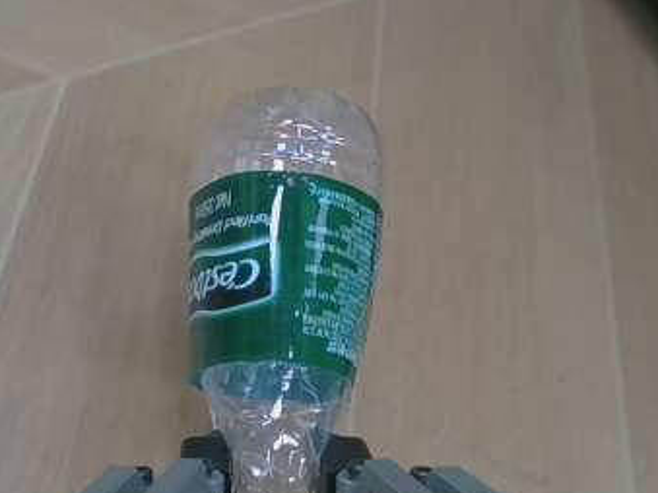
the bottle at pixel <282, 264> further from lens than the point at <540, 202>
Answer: Nope.
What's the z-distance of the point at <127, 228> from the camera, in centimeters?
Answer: 27.0cm.
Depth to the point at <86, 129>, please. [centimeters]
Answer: 28.1cm.
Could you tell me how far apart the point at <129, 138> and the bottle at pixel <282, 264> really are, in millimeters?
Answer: 131mm.
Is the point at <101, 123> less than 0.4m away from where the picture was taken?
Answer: Yep.
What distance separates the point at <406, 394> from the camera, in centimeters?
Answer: 29.9cm.
